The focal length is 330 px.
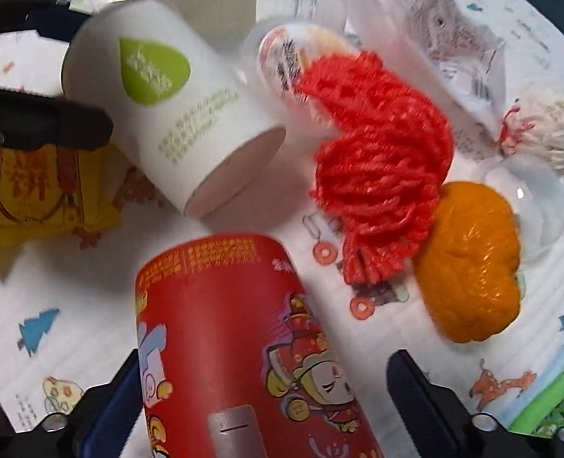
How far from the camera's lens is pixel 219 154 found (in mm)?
91

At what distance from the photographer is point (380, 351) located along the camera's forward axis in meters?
0.125

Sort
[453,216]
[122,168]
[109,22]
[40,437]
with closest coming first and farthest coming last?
[40,437] → [109,22] → [453,216] → [122,168]

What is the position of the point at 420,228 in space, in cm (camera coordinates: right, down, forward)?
(4.8, -0.1, 10.9)

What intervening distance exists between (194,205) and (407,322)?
97 mm

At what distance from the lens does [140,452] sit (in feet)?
0.335

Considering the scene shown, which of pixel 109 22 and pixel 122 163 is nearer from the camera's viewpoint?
pixel 109 22

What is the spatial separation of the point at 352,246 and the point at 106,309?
101 millimetres

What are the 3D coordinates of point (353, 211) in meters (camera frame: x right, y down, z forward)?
(0.024, -0.006, 0.110)

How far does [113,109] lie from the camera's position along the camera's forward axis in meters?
0.093

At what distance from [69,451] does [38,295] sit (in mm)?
92

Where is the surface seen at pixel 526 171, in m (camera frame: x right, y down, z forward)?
(0.147, -0.039, 0.159)

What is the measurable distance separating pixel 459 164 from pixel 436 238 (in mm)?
65

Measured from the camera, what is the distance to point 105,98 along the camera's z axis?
9.2 centimetres

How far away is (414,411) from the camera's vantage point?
0.081 m

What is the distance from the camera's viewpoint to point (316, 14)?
144 millimetres

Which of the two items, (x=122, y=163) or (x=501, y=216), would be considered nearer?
(x=501, y=216)

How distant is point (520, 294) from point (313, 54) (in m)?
0.124

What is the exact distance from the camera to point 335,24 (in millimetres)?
144

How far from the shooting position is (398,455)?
0.359 feet

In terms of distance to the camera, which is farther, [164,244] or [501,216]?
[164,244]

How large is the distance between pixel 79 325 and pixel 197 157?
3.56 inches

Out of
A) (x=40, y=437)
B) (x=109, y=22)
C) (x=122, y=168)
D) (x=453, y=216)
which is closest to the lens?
(x=40, y=437)
